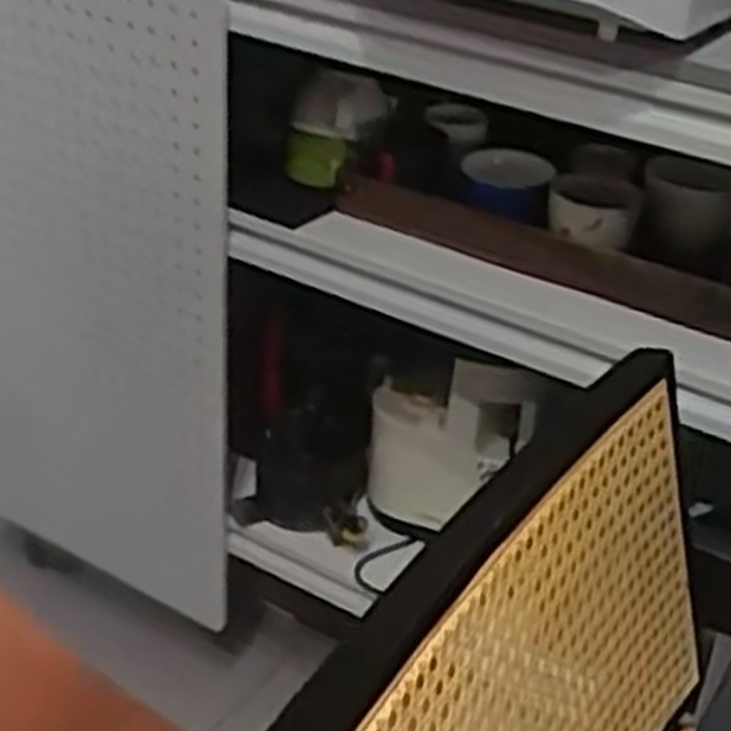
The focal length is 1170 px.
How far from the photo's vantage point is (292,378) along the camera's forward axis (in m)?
1.362

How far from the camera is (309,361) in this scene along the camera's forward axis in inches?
52.91

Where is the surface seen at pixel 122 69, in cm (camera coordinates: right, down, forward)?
(-22.7, -27.7, 110.8)

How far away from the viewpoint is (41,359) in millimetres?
1386

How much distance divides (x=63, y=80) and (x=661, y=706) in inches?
31.66

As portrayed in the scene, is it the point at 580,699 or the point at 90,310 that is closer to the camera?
the point at 580,699

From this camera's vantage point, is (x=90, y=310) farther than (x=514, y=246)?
Yes

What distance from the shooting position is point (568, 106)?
90.7 cm

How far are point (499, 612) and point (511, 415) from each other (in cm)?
64.3

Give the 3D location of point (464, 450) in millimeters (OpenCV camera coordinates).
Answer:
(104, 90, 1240)

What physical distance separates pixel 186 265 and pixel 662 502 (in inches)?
24.11

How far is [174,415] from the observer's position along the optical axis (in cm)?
131.6

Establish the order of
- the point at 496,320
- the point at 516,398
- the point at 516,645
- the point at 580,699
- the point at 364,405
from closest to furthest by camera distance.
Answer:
the point at 516,645 < the point at 580,699 < the point at 496,320 < the point at 516,398 < the point at 364,405

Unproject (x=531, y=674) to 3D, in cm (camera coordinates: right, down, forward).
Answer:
(8.6, 16.1, 61.0)

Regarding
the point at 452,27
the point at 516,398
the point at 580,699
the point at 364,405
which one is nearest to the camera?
the point at 580,699

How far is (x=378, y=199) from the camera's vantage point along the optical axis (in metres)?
1.111

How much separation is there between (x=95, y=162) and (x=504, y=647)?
0.770m

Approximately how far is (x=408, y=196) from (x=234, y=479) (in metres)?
0.446

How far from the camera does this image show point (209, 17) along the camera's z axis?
1.036m

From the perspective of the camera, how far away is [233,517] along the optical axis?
134.2 centimetres

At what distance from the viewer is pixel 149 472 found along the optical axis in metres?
1.380

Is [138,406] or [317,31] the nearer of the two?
[317,31]

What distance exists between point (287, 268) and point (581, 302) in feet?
0.925
